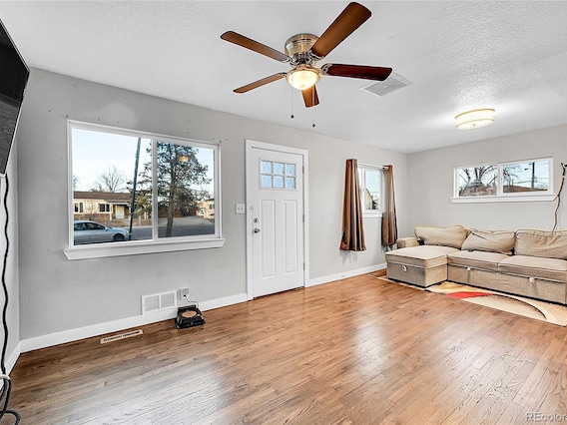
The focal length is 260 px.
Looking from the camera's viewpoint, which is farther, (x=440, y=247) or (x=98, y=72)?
(x=440, y=247)

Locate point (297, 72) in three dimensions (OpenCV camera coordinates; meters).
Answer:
(0.09, -0.96, 1.82)

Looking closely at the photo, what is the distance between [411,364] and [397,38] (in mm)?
2380

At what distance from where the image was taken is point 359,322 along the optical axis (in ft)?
9.15

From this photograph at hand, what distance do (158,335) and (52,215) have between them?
4.65 ft

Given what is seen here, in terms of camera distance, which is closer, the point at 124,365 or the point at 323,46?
the point at 323,46

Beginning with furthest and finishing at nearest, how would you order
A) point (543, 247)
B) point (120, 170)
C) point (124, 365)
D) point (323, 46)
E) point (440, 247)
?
point (440, 247)
point (543, 247)
point (120, 170)
point (124, 365)
point (323, 46)

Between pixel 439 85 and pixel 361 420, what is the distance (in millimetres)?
2903

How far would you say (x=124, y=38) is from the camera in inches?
71.0

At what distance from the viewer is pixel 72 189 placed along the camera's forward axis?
7.55ft

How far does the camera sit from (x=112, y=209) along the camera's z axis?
2.52 m

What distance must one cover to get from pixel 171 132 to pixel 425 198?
4.97 metres

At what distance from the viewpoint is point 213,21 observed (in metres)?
1.68

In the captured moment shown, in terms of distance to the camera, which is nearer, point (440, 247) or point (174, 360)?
point (174, 360)

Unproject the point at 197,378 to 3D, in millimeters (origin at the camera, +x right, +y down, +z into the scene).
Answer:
(-608, 1161, 1818)

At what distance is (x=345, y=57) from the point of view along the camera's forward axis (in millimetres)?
2114

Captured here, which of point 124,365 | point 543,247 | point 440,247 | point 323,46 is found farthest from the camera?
point 440,247

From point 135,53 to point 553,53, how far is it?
10.7 ft

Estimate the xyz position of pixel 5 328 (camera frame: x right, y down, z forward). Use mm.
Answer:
(-1887, 789, 1697)

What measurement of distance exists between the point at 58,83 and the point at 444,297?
16.0 ft

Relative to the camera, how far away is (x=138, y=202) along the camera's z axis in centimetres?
265

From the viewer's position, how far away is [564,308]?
10.5 feet

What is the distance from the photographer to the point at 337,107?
316 cm
